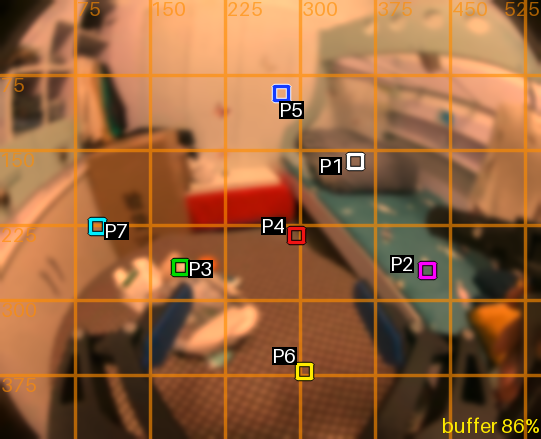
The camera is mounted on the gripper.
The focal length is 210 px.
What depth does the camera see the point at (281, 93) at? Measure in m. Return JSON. {"estimate_m": 1.393}
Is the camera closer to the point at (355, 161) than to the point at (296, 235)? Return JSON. {"estimate": true}
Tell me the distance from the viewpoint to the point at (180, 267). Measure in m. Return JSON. {"estimate_m": 0.317}
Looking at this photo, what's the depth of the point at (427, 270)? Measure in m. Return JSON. {"estimate_m": 0.701}
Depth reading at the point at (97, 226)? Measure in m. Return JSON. {"estimate_m": 0.784}
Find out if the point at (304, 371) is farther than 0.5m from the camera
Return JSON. {"estimate": false}
